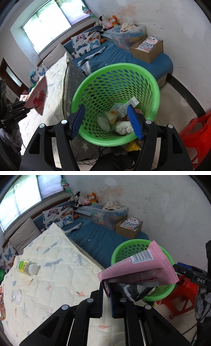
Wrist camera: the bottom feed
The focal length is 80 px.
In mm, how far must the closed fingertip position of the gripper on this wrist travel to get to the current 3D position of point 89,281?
82

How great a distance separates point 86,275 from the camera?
8.32 inches

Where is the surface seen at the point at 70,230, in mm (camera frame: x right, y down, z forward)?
(-463, -465, 950)

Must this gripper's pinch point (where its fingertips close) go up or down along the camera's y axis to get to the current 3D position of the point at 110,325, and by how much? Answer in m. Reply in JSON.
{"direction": "down", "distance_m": 0.096}

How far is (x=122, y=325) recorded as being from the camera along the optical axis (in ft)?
0.447

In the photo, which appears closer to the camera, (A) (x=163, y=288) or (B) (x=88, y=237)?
(A) (x=163, y=288)

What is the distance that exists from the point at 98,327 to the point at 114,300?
0.116m

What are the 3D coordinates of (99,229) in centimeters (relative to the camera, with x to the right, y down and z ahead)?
(-6.7, -41.0, 88.4)

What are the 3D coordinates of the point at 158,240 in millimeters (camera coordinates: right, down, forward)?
(598, -267, 749)

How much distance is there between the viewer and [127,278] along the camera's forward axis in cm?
10.0

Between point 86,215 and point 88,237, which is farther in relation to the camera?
point 86,215

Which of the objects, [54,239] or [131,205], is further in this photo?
[131,205]

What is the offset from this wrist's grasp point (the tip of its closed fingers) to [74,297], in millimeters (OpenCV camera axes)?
(-77, 47, 49)

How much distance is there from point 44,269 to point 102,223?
33.24 inches

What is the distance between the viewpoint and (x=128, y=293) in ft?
0.349

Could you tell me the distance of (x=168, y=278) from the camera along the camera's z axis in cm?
7.7

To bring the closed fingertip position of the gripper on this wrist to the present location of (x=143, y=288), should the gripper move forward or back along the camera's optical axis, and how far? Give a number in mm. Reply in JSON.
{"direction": "back", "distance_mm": 28}

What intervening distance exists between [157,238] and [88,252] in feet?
2.472

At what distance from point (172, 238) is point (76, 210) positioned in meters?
1.508

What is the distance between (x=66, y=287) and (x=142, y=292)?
0.600ft

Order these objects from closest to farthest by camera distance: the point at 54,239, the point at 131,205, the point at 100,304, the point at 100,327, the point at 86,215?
1. the point at 100,304
2. the point at 100,327
3. the point at 54,239
4. the point at 131,205
5. the point at 86,215

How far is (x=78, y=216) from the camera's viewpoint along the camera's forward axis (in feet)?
4.039

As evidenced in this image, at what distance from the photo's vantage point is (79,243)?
2.521 ft

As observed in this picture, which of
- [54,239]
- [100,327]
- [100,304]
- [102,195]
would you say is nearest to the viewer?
[100,304]

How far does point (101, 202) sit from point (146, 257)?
129.8cm

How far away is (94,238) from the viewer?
31.25 inches

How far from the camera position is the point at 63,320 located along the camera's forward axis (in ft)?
0.158
